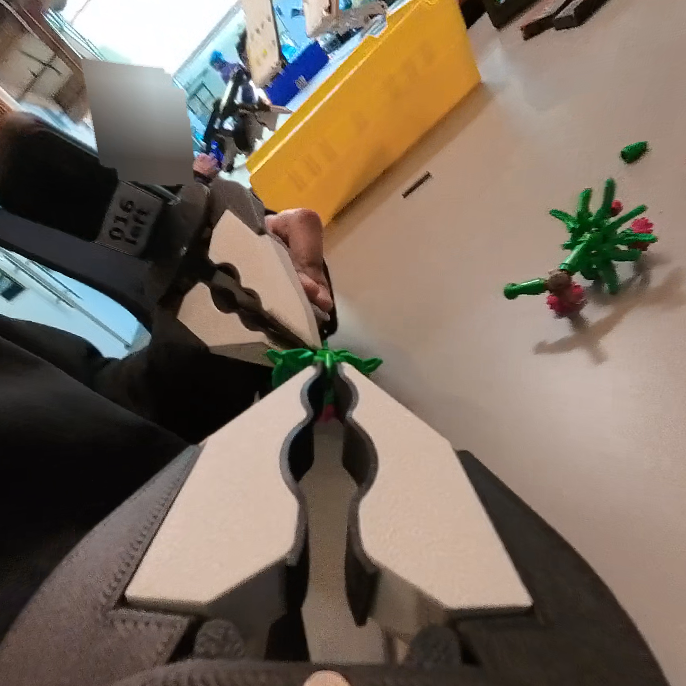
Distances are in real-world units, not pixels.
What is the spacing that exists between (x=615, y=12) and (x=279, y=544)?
524mm

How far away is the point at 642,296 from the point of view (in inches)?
7.36

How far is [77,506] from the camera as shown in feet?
0.766

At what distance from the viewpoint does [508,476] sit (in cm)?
16.4

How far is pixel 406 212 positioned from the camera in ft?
1.377

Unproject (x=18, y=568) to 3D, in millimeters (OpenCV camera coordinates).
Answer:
(-162, 114, 193)

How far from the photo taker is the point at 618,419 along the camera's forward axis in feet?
0.504

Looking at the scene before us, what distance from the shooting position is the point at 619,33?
38.5cm

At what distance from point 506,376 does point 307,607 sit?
0.140 m

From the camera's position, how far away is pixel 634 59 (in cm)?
33.7

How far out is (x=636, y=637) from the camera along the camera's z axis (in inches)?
2.18

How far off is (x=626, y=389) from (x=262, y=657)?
7.61 inches

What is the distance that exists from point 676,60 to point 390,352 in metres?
0.250

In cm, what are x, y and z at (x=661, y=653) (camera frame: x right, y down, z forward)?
(8.2, 8.1, 10.1)

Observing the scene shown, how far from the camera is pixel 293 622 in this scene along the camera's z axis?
17.9 centimetres

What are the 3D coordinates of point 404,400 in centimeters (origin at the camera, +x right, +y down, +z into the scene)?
(3.3, 3.5, 23.5)
